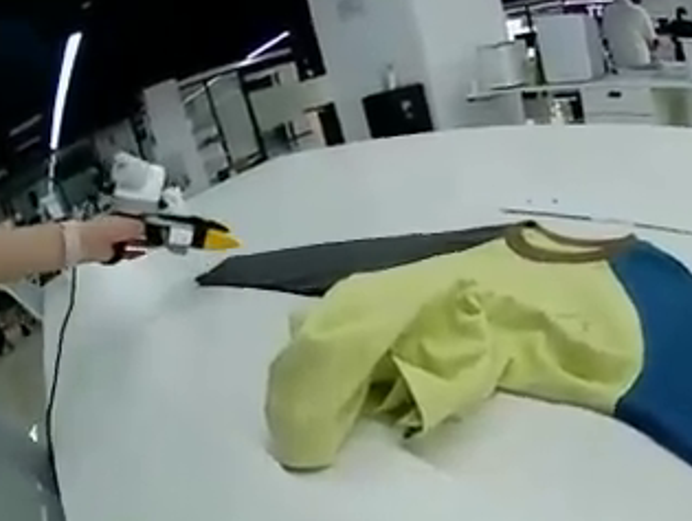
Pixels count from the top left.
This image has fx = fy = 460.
In terms of distance to the camera, between the thin white strip @ (629,220) and the surface at (343,40) the larger belongs to the surface at (343,40).
The vector from the surface at (622,1) to the thin white strip @ (629,220) has a length of 14.2 ft.
Relative to the camera, the surface at (655,7) sits at a depth of 16.1 ft.
Between the surface at (201,357) and the surface at (455,7), the greater distance from the camera belongs to the surface at (455,7).
